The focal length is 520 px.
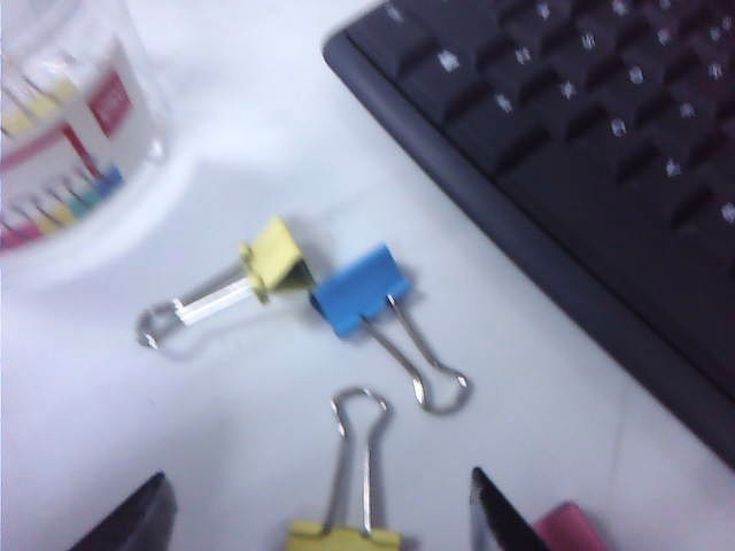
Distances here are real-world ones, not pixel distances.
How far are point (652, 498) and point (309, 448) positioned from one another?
0.280 feet

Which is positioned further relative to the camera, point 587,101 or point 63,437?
point 587,101

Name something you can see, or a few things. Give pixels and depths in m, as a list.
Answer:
- pink clip (571, 527): 0.116 m
- blue clip (362, 288): 0.144 m

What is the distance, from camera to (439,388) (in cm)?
13.9

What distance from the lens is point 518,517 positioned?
8.2 centimetres

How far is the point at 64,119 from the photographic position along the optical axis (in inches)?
4.89

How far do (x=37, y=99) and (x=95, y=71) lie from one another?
0.017 meters

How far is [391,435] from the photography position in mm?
133

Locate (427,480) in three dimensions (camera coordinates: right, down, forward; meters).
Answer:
(0.013, 0.051, 0.128)

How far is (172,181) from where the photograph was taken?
16.7 centimetres

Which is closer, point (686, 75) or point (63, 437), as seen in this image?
point (63, 437)

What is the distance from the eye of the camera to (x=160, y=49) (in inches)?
7.70

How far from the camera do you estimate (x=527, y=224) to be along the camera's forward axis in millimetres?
145

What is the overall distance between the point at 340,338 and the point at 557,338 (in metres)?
0.061

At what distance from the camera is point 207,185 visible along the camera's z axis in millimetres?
167

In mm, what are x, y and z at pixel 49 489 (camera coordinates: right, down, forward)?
(-77, 51, 124)

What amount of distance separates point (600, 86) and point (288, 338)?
11.9cm

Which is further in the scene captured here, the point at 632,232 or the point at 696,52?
the point at 696,52
